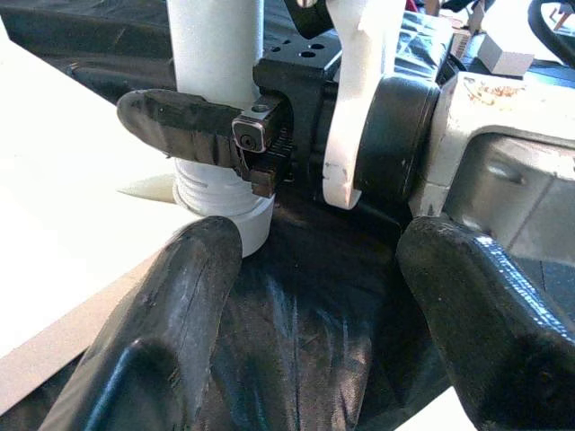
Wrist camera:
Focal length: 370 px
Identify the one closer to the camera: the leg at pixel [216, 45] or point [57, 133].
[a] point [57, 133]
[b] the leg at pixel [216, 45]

b

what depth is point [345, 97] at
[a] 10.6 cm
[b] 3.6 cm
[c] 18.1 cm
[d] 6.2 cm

a

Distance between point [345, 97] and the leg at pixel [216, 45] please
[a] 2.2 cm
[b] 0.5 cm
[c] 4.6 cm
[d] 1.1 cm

c

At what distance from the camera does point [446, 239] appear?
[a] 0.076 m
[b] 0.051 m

a

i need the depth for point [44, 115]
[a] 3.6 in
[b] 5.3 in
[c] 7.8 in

c

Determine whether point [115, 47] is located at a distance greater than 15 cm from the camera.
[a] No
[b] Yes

b

